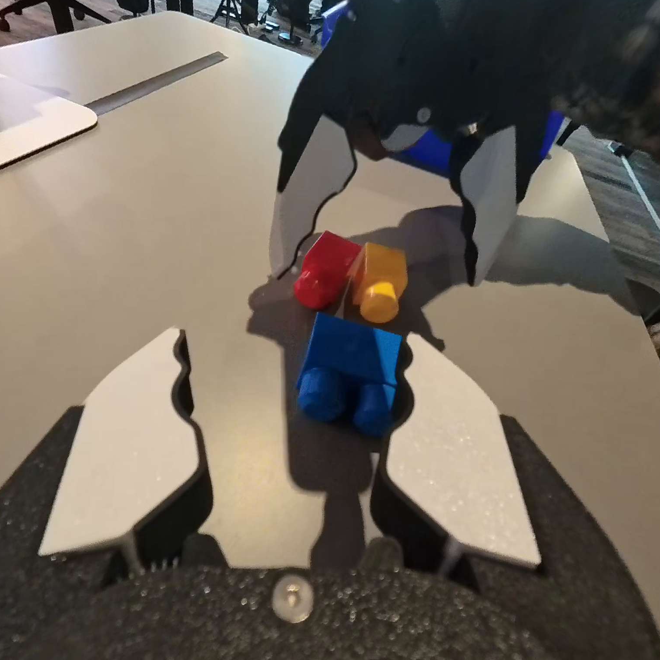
Between the blue block near 350,373 and the table near 83,278, the greater distance from the camera belongs to the table.
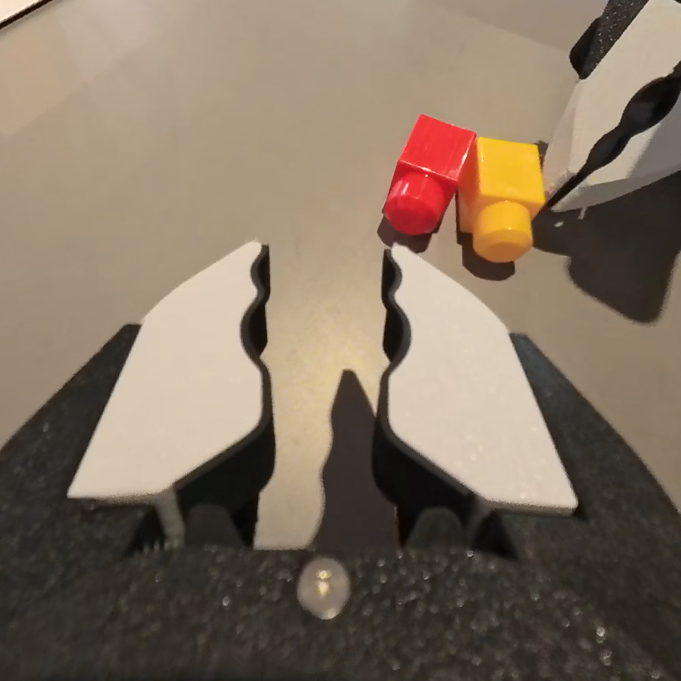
Between the spot at 452,442 and the red block near 429,175, the greater distance from the camera belongs to the red block near 429,175.
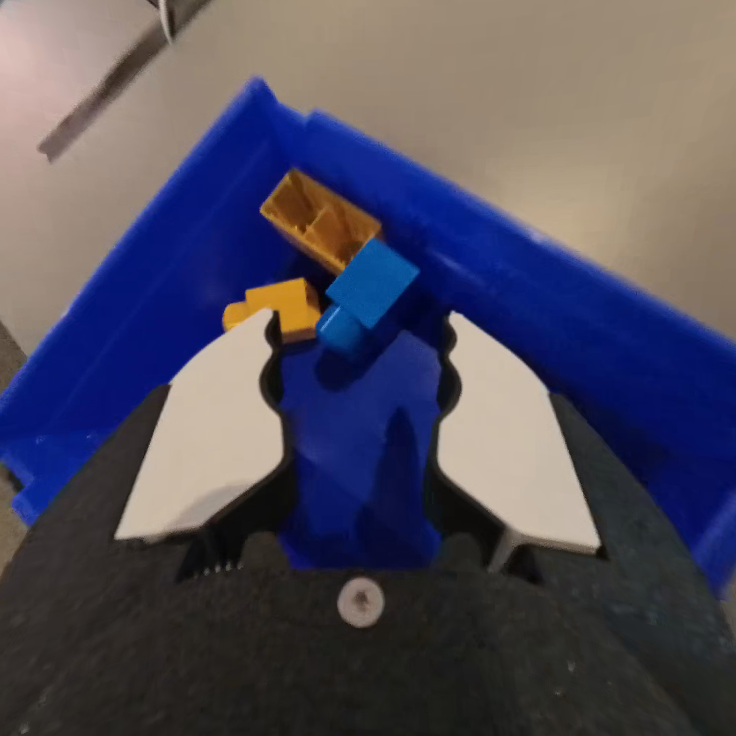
Between the blue bin near 596,292 and the blue block near 370,284, the greater distance from the camera belongs to the blue block.
